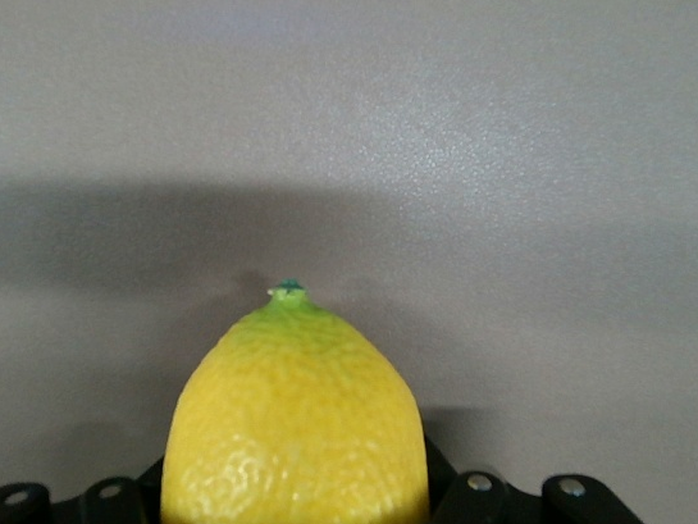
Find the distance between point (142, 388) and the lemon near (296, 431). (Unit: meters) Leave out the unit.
0.071
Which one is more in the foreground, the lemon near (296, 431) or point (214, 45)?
lemon near (296, 431)
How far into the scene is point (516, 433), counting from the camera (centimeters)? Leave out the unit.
15.2
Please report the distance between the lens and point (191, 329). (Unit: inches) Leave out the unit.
5.6
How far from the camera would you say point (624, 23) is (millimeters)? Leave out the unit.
138
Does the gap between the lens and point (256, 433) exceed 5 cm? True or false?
True.
